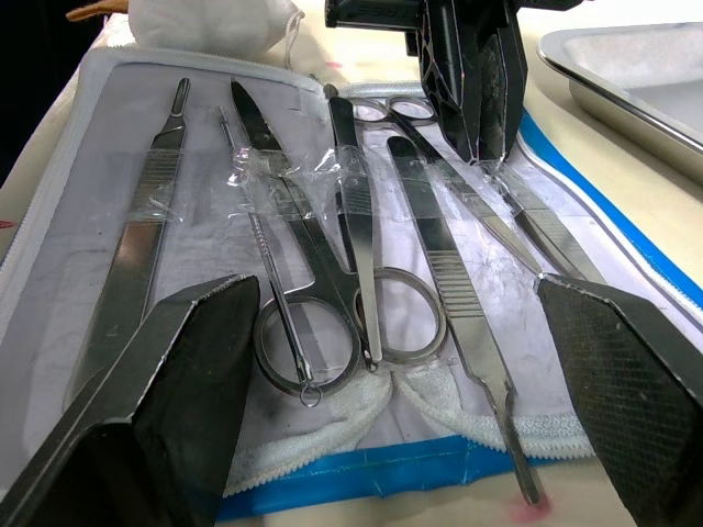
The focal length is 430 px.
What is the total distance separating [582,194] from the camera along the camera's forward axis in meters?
0.152

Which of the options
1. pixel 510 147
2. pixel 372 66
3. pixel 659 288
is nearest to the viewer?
pixel 659 288

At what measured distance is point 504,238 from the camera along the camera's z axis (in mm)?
132

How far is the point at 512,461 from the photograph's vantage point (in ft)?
0.285

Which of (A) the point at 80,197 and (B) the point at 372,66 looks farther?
(B) the point at 372,66

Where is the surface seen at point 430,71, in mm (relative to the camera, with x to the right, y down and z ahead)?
(31, -73, 167)

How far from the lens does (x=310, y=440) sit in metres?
0.086

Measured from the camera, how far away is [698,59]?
0.811 ft

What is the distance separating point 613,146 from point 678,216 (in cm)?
5.1

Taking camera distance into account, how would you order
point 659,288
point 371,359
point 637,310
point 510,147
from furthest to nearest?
point 510,147 → point 659,288 → point 371,359 → point 637,310

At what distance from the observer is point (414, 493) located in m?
0.083

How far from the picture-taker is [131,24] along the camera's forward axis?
7.38 inches

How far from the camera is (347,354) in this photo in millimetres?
101

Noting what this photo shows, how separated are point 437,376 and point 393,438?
1.8 centimetres

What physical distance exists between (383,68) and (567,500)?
21.4cm

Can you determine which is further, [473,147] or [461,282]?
[473,147]

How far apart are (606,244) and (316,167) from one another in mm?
98

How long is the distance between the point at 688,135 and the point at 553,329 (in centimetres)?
13.2

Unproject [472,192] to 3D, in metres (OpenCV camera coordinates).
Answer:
(0.042, -0.023, 0.147)

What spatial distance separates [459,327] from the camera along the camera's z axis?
108 millimetres

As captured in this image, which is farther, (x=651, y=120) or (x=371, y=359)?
(x=651, y=120)

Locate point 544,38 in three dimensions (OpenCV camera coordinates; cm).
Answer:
(10.5, -12.0, 23.0)
